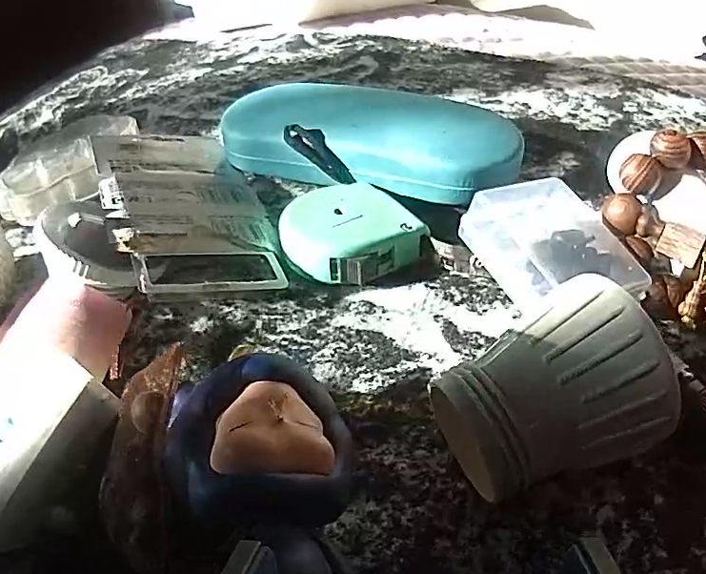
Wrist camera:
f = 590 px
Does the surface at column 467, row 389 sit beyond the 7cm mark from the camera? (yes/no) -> Yes
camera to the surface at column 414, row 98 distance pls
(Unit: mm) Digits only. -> 298
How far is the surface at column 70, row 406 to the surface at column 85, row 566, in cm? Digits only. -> 5.2
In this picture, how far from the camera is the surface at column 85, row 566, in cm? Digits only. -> 15.9
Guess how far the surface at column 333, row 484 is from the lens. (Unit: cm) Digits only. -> 14.6
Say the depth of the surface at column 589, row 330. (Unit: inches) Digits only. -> 5.9
